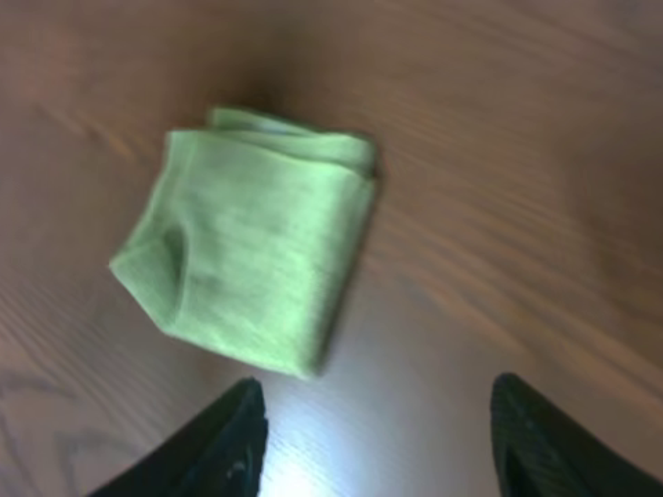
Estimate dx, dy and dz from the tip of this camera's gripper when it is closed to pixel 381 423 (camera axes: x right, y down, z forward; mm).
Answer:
(25, 78, 193)

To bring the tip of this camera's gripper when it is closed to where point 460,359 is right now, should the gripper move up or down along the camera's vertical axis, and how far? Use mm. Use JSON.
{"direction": "down", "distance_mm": 37}

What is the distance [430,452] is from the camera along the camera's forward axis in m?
0.275

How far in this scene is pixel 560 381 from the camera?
10.21 inches

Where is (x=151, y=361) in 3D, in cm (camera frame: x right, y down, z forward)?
(-13.5, 8.5, 35.0)

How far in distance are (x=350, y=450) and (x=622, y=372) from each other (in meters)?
0.174

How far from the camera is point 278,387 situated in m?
0.314

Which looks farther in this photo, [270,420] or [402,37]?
[402,37]

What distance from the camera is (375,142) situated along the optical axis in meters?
0.327

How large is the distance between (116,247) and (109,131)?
106 mm

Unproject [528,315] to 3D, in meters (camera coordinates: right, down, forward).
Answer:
(0.124, 0.042, 0.272)

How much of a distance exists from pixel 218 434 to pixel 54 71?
1.572 ft

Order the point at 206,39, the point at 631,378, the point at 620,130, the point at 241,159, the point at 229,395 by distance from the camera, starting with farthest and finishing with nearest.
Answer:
the point at 206,39 > the point at 241,159 > the point at 620,130 > the point at 631,378 > the point at 229,395

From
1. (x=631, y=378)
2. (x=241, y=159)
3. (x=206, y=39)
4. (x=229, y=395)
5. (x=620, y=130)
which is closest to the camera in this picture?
(x=229, y=395)

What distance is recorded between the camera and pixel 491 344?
27.6 cm

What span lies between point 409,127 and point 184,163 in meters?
0.172

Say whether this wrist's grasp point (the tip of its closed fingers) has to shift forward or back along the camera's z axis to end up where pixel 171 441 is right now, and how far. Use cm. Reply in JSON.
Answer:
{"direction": "back", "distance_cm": 2.3}

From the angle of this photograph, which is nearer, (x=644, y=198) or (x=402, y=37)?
(x=644, y=198)

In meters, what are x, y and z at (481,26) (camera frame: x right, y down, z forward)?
(0.110, -0.163, 0.318)

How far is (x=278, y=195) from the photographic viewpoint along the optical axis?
0.319 metres

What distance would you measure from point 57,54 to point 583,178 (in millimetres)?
475

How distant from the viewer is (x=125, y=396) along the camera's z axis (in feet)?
1.150

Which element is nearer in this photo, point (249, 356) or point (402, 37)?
point (249, 356)

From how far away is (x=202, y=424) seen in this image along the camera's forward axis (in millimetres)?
76

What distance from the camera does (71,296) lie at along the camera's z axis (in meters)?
0.384

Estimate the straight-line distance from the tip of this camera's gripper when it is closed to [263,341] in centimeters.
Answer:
20.5

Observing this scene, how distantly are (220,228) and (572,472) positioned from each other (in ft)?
0.972
